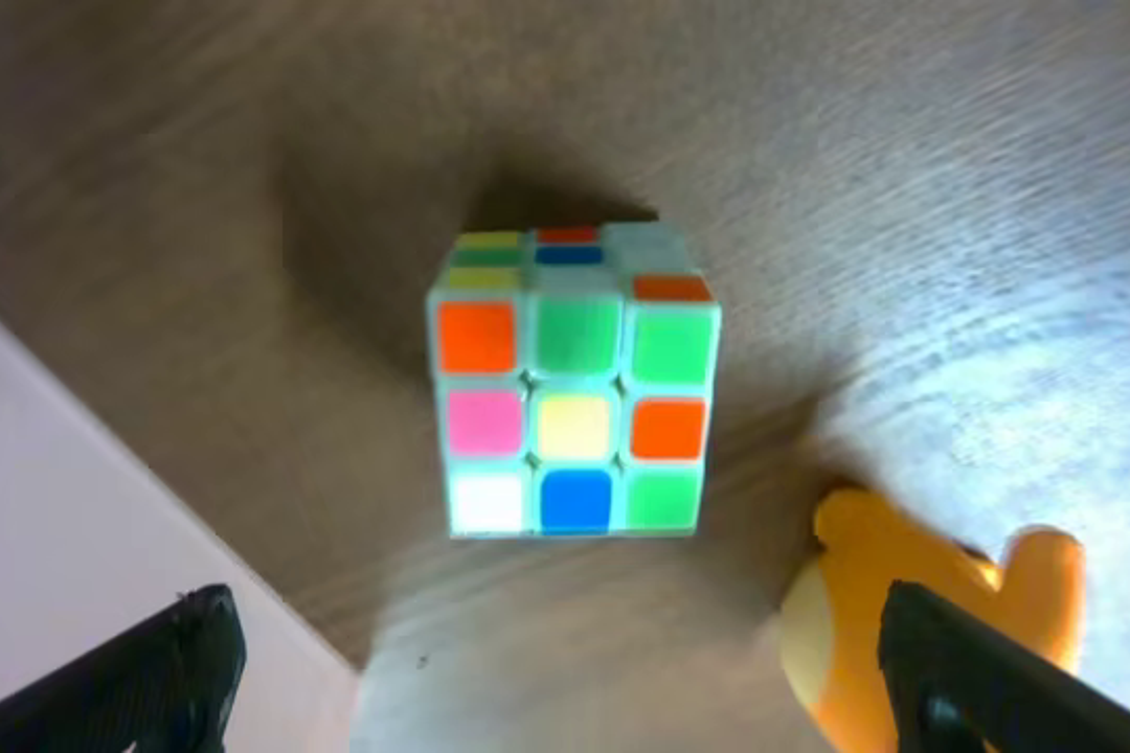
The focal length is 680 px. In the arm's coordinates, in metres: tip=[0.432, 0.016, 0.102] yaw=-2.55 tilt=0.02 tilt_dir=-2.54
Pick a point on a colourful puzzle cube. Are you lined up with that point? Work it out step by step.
Colourful puzzle cube: at (576, 312)
Spot straight below the gripper: (541, 442)
Offset right in the picture ≈ 0.007 m
Offset up in the picture ≈ 0.028 m
Picture right, in the arm's axes = (cos(yaw), sin(yaw)) = (cos(-2.55), sin(-2.55)) = (-0.830, -0.558)
Picture up, in the arm's axes = (-sin(yaw), cos(yaw)) = (0.558, -0.830)
Move = offset right * picture right + offset up * picture up = 0.007 * (-0.830, -0.558) + 0.028 * (0.558, -0.830) = (0.010, -0.027) m
New position = tip + move = (0.432, 0.016) + (0.010, -0.027) = (0.442, -0.011) m
Length of the move = sqrt(0.010^2 + (-0.027)^2) = 0.029 m
Lined up (within 0.02 m)? 0.029 >= 0.02, so no
